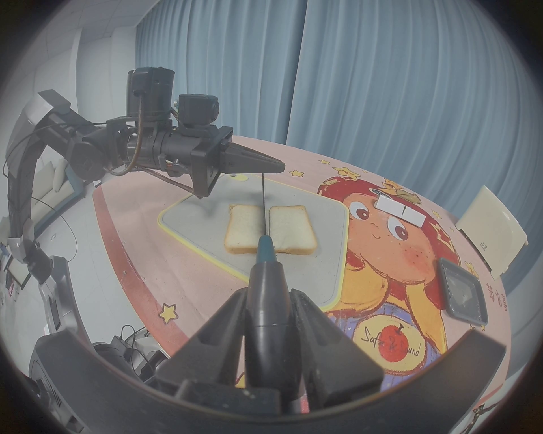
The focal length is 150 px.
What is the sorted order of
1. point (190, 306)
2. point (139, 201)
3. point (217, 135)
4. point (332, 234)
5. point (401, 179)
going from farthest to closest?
point (401, 179) → point (139, 201) → point (332, 234) → point (217, 135) → point (190, 306)

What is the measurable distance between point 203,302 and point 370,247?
219 millimetres

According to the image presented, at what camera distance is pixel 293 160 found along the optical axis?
0.409 m

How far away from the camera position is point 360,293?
13.3cm

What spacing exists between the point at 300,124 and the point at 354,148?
384mm

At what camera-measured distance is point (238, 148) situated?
16.0 cm

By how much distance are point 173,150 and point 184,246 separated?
0.110 meters

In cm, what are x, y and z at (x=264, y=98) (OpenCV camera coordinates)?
(-4.9, -85.3, 87.9)

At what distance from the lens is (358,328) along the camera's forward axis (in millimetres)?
106

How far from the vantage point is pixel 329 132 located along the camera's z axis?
2.760 ft

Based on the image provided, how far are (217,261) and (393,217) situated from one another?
12.72 inches

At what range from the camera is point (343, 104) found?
2.368ft

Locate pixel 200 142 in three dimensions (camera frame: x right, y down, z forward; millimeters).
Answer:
(-75, -78, 135)

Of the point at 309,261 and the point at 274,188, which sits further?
the point at 274,188

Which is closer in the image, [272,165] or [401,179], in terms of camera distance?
[272,165]

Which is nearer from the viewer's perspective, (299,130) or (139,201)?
(139,201)

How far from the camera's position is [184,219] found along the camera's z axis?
0.624ft

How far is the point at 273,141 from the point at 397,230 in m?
1.018

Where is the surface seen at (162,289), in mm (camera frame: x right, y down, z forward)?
(-109, 73, 117)

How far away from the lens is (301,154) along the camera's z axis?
463 millimetres

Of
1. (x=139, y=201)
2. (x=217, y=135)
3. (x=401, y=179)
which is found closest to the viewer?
(x=217, y=135)

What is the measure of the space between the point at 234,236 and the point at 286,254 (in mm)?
62

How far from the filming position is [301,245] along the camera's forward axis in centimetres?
16.3
